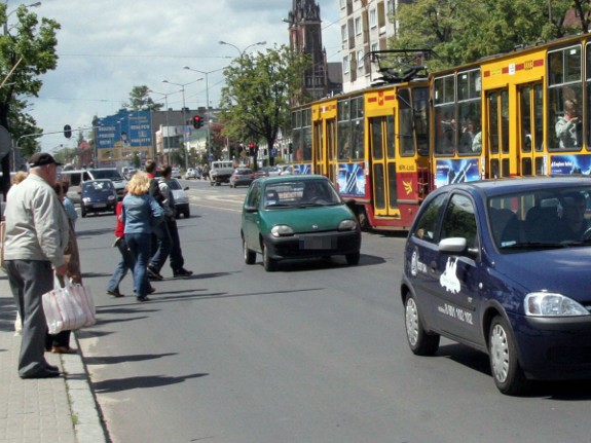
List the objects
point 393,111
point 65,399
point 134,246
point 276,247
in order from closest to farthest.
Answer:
1. point 65,399
2. point 134,246
3. point 276,247
4. point 393,111

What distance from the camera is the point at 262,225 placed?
17968 mm

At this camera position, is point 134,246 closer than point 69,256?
No

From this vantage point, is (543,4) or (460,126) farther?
(543,4)

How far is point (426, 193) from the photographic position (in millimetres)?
22908

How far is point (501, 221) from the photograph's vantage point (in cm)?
801

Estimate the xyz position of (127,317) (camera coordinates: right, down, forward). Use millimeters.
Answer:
(-2115, 1207, 13444)

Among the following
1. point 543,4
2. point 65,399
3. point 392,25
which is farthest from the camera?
point 392,25

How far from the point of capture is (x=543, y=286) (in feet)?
23.1

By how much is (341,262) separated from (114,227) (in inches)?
828

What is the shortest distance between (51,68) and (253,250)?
20.3 meters

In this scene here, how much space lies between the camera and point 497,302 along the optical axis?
739cm

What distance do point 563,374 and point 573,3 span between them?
3273cm

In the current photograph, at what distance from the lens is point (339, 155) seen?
27.5 metres

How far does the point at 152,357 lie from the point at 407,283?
2.59 metres

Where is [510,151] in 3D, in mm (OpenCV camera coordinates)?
(3655, -1189, 18127)

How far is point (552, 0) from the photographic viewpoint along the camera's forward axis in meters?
39.7

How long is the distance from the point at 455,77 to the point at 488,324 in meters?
13.4

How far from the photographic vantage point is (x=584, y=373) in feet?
23.2

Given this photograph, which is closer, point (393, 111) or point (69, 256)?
point (69, 256)

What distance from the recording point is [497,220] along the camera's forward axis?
316 inches

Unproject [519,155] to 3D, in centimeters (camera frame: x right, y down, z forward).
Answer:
(374, -110, 1777)

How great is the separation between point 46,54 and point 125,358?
28358mm
